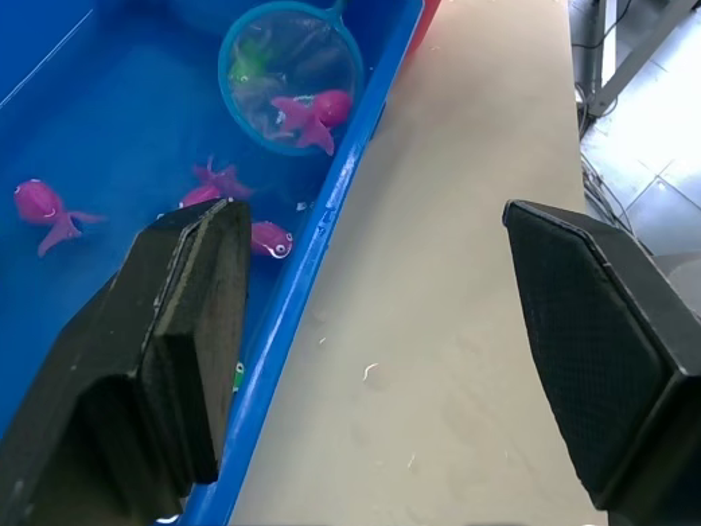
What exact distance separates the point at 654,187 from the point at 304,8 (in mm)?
1272

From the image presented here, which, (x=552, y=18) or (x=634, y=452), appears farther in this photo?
(x=552, y=18)

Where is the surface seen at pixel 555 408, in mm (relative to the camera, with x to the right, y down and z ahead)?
(30, 21, 79)

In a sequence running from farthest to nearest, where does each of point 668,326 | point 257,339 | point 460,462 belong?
point 460,462
point 257,339
point 668,326

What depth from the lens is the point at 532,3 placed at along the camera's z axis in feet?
1.58

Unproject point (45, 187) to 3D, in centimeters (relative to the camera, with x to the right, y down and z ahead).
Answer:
(-13.8, -3.4, 23.6)

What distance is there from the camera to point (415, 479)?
0.24 metres

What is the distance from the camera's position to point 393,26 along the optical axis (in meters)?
0.28

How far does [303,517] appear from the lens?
0.22 m

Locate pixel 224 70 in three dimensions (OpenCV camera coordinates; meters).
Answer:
(-0.061, -0.093, 0.252)

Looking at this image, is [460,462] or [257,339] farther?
[460,462]

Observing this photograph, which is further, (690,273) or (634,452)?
(690,273)

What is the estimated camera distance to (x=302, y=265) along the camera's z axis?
200 mm

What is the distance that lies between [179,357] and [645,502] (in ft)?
0.19

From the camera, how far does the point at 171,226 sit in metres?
0.07

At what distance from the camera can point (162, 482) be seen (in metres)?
0.06

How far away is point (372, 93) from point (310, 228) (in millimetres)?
82

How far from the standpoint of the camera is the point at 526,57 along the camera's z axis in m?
0.44

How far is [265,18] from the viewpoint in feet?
0.83

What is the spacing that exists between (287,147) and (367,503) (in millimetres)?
167

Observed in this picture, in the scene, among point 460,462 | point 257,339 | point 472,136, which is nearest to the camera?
point 257,339

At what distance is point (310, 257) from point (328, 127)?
0.09 meters

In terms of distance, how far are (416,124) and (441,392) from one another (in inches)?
7.32
